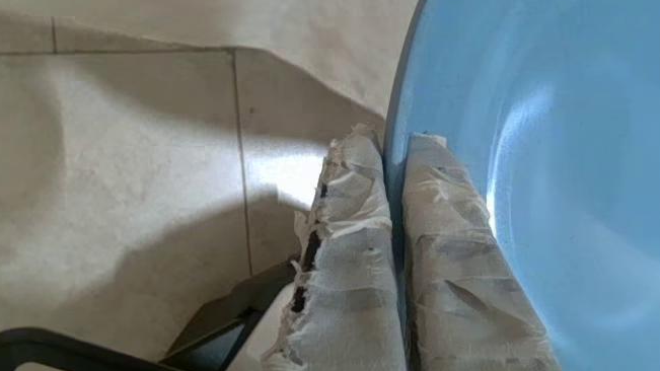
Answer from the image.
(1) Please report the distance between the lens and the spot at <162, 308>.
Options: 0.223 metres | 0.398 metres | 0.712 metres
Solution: 0.712 metres
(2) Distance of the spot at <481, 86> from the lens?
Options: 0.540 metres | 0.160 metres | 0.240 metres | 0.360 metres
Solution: 0.160 metres
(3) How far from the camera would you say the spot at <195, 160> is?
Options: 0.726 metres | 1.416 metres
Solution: 0.726 metres
